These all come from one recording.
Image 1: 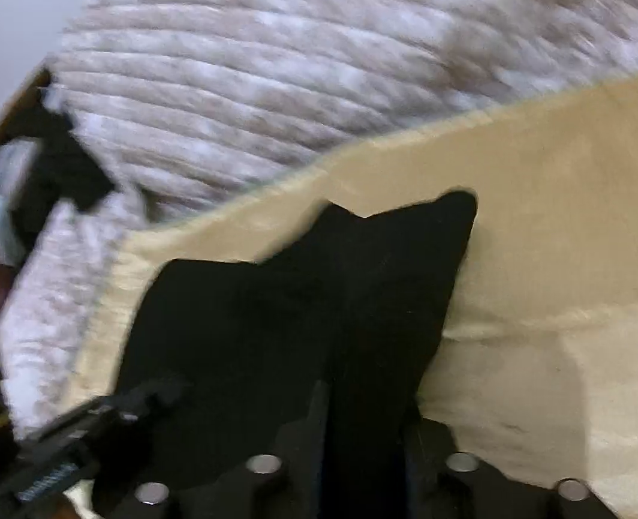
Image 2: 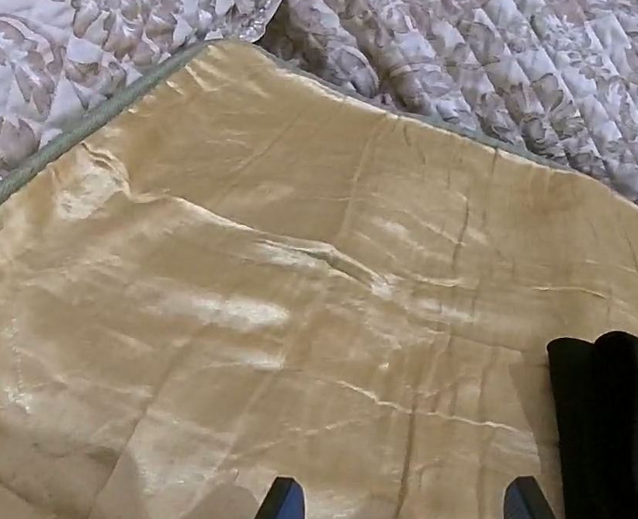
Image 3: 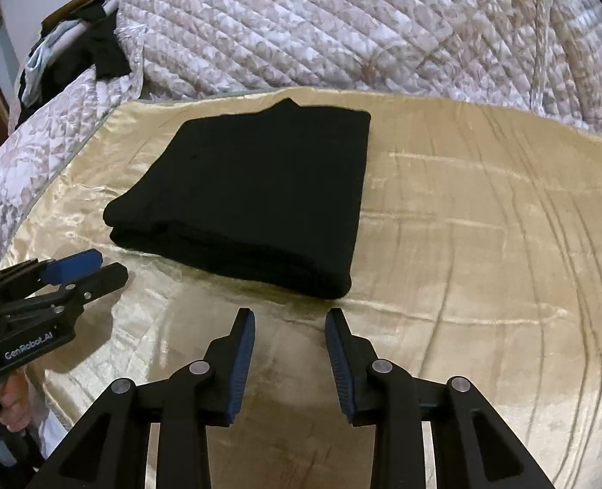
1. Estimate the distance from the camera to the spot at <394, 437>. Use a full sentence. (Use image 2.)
The distance between the lens and the spot at <394, 437> is 16.3 cm.
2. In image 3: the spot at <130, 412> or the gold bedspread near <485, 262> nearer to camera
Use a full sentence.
Of the two, the spot at <130, 412> and the gold bedspread near <485, 262>, the one nearest the camera is the spot at <130, 412>.
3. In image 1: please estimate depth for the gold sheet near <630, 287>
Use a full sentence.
The distance from the camera to the gold sheet near <630, 287> is 9.3 cm.
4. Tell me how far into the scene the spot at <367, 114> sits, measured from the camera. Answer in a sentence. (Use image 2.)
The distance between the camera and the spot at <367, 114> comes out to 39.3 cm.
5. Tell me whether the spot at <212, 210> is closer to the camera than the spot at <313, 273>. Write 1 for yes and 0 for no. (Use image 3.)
0
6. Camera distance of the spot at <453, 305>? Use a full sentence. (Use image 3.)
The range from the camera to the spot at <453, 305> is 11.7 cm.
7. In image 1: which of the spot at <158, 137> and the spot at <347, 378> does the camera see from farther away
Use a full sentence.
When the spot at <158, 137> and the spot at <347, 378> are compared by camera distance, the farther is the spot at <158, 137>.
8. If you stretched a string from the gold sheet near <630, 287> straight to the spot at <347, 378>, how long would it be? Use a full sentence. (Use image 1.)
A string stretched from the gold sheet near <630, 287> to the spot at <347, 378> would measure 10.5 cm.
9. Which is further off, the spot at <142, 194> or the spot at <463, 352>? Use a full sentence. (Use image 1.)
Ranking the spot at <142, 194> and the spot at <463, 352> by depth, the farther comes out as the spot at <142, 194>.
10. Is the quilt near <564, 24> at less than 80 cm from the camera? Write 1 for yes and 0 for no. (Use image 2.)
1
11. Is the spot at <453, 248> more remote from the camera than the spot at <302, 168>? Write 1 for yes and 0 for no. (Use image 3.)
0
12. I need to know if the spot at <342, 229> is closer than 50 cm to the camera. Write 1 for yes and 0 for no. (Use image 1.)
1
